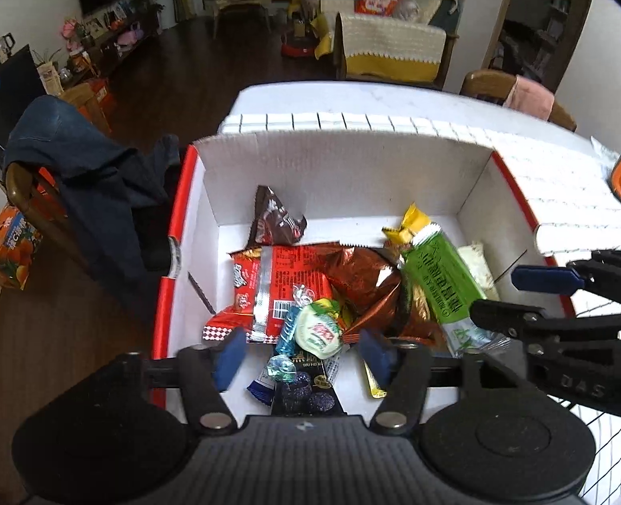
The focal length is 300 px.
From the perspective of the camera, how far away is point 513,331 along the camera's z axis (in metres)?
0.123

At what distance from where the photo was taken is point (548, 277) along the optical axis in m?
0.148

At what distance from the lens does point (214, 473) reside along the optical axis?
4.2 centimetres

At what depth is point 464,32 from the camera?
57.11 inches

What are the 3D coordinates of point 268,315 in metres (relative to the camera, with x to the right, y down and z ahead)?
(-0.029, 0.043, 0.203)

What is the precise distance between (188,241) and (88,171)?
531mm

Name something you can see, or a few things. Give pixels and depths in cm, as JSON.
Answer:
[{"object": "green bar", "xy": [444, 282], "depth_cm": 22.4}, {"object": "brown triangular pack", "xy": [277, 226], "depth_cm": 26.0}, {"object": "yellow pack", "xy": [411, 224], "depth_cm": 28.5}, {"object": "green-and-white jelly cup", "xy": [318, 333], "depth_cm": 18.5}, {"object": "dark jacket", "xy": [78, 174], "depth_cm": 48.0}, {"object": "red packet", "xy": [274, 291], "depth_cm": 21.5}]

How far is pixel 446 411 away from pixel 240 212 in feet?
0.861

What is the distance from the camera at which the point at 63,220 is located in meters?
0.504

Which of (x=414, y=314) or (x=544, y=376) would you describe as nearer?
(x=544, y=376)

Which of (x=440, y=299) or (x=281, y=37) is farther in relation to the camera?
(x=281, y=37)

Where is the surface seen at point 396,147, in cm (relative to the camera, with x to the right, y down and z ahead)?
(7.5, -9.1, 24.2)

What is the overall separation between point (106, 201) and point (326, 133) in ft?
1.929

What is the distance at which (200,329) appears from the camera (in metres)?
0.204

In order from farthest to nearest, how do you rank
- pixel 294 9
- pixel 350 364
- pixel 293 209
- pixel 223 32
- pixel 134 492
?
pixel 294 9
pixel 223 32
pixel 293 209
pixel 350 364
pixel 134 492

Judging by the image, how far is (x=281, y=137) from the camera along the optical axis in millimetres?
227

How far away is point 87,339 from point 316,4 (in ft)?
9.295

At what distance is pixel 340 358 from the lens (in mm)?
228
